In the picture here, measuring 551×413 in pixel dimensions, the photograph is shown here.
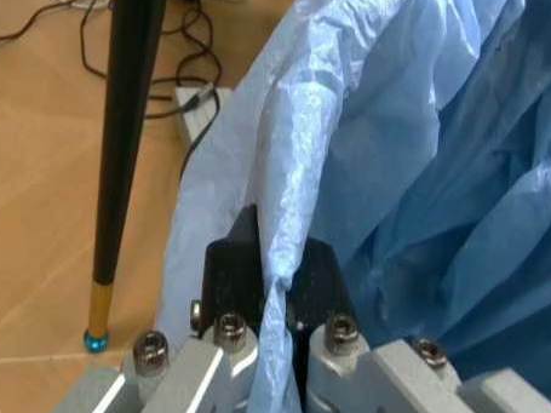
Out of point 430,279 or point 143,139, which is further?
point 143,139

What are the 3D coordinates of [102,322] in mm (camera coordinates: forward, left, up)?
(479, 223, -112)

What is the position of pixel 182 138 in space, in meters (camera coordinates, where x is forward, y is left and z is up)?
(0.777, 0.188, 0.102)

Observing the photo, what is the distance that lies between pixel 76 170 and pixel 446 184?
2.105 feet

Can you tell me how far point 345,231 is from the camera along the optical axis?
0.177 metres

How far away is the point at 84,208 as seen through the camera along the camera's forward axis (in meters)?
0.620

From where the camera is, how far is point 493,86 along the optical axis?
17.1 centimetres

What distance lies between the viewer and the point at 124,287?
561 mm

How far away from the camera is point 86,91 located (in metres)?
0.785

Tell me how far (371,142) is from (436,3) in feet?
0.131

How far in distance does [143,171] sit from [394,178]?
619 millimetres

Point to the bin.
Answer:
(429, 155)

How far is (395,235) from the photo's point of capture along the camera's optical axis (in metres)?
0.194

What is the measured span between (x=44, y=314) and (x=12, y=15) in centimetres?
63.4

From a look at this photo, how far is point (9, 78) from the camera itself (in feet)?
2.405

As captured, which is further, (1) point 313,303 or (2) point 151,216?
(2) point 151,216

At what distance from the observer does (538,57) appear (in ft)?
0.538

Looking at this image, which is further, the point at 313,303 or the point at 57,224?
the point at 57,224

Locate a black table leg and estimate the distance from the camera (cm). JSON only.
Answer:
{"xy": [128, 119], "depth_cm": 35.3}
